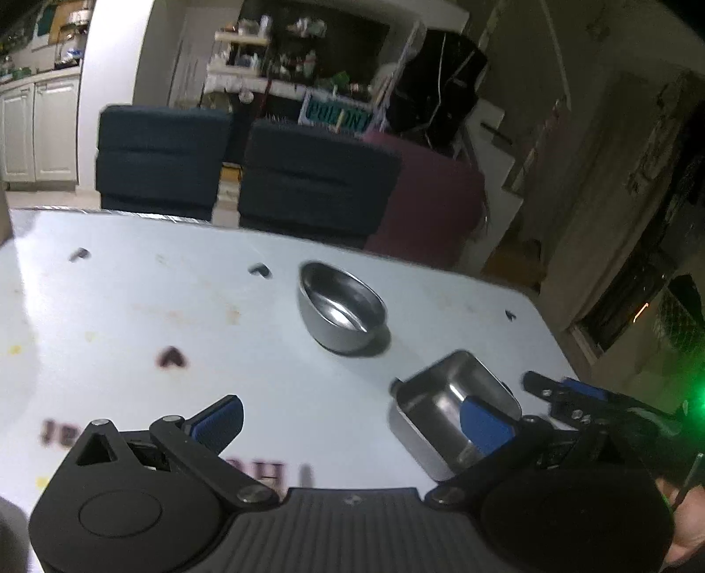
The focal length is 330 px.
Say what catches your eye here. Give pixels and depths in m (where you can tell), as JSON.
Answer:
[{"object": "round bowl", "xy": [342, 306], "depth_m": 0.396}, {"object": "rectangular steel container", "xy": [454, 410]}]

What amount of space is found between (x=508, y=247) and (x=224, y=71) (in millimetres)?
2482

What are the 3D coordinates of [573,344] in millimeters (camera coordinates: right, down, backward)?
(1803, 167, -2235)

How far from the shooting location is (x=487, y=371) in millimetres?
334

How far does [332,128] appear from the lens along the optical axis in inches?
64.97

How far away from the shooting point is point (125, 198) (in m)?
0.715

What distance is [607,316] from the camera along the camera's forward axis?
2.040 metres

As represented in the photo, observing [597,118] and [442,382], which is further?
[597,118]

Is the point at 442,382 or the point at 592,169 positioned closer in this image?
the point at 442,382

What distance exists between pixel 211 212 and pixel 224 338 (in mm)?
629

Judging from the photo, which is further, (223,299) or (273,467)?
(223,299)

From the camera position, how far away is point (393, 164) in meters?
0.772

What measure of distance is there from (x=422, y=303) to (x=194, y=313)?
0.315m

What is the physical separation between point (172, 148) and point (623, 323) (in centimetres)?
285.9

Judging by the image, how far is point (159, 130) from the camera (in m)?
0.609

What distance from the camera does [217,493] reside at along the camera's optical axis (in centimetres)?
6.0

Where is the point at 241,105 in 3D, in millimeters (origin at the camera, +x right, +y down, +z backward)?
(-647, -1285, -1548)

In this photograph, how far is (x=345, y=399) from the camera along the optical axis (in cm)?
32.0
